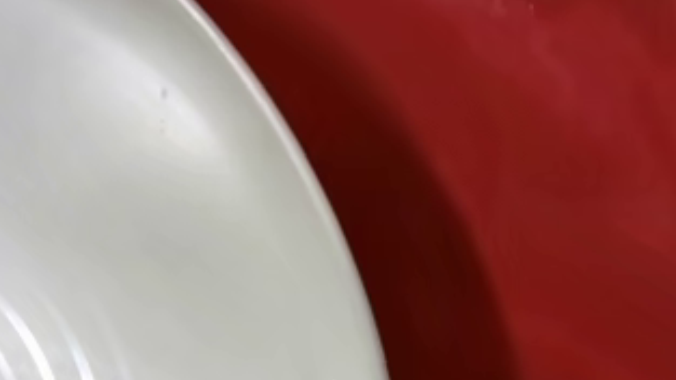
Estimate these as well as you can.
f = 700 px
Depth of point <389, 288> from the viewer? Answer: 10.2 cm.
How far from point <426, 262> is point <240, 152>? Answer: 3.1 cm.
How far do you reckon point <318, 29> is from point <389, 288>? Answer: 3.9 cm.
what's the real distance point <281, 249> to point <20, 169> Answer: 4.4 cm.
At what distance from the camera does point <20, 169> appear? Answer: 11.3 cm.
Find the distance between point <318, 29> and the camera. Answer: 10.1 cm.
